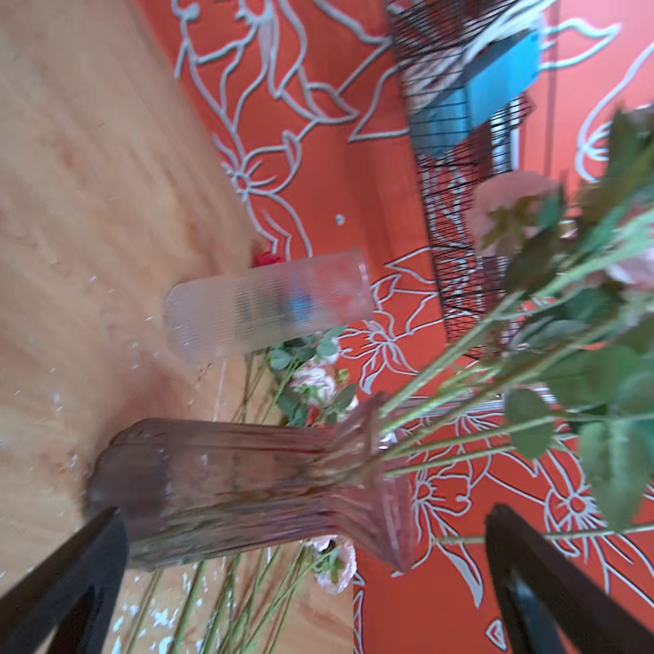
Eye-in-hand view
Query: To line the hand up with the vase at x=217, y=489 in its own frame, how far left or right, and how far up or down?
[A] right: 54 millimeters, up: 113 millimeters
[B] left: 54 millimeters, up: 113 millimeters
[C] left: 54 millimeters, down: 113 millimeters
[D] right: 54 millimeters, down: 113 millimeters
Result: [C]
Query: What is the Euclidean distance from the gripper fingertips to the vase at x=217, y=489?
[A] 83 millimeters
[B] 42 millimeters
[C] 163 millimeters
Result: [C]
